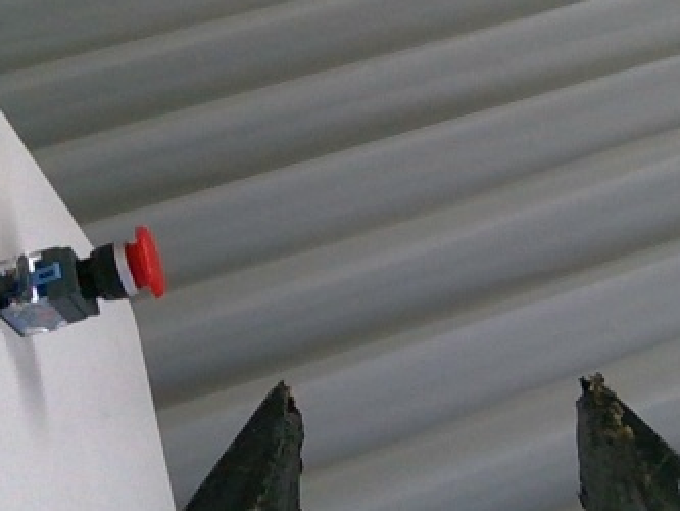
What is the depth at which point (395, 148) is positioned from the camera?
1.092 meters

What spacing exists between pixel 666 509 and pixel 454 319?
942mm

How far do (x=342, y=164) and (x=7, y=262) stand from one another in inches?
26.61

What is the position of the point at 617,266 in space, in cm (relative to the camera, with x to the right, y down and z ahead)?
(35.5, 1.4, 103.3)

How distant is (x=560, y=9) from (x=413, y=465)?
2.319 ft

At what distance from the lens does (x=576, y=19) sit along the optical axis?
1180 millimetres

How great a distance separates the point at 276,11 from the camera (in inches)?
46.73

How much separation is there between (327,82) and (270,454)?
1088 mm

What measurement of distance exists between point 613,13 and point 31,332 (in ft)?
3.325

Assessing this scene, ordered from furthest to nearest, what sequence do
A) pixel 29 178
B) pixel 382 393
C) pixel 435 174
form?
1. pixel 435 174
2. pixel 382 393
3. pixel 29 178

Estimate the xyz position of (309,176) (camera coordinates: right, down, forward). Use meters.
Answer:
(-0.040, -0.103, 1.075)

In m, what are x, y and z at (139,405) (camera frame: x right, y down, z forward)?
(-0.198, 0.149, 0.816)

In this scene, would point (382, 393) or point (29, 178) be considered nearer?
point (29, 178)

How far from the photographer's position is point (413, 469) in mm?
939

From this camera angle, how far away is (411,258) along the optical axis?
103.4cm

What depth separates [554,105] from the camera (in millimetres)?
1123

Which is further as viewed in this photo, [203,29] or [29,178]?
[203,29]

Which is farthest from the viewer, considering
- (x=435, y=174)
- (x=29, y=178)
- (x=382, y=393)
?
(x=435, y=174)

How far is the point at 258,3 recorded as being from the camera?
1207 millimetres

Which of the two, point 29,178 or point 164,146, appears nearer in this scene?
point 29,178

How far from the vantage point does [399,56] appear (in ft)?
3.776

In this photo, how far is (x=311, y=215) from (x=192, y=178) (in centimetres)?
17.5

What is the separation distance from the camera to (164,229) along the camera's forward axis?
104.4cm
